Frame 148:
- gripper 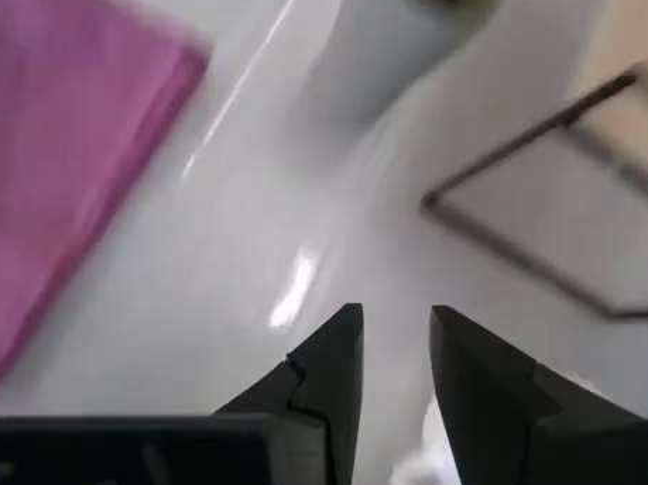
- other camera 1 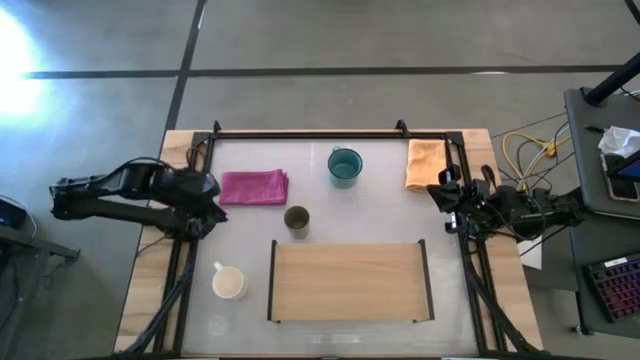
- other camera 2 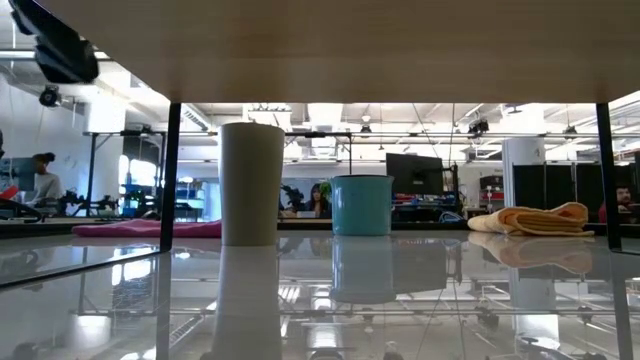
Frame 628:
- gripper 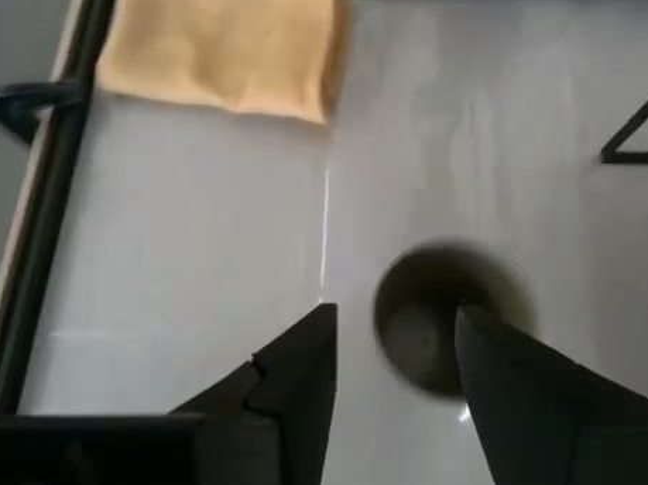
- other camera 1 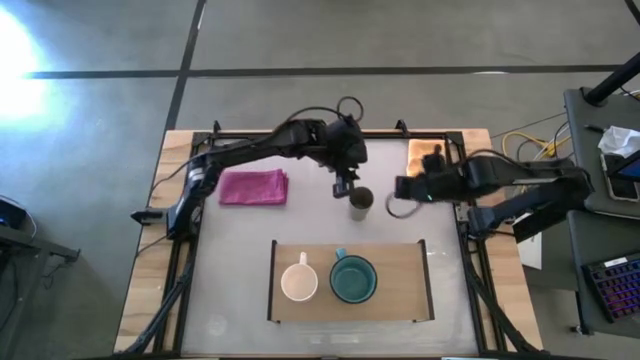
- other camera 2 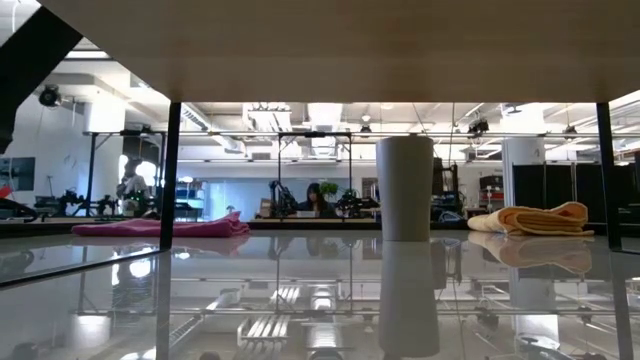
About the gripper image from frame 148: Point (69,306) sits 253 millimetres from the camera.
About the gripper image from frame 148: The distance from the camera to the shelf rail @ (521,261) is 329 millimetres.
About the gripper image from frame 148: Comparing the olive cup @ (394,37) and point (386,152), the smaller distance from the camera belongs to the olive cup @ (394,37).
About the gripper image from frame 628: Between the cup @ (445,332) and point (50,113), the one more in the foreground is the cup @ (445,332).
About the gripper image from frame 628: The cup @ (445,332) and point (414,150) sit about 151 millimetres from each other.
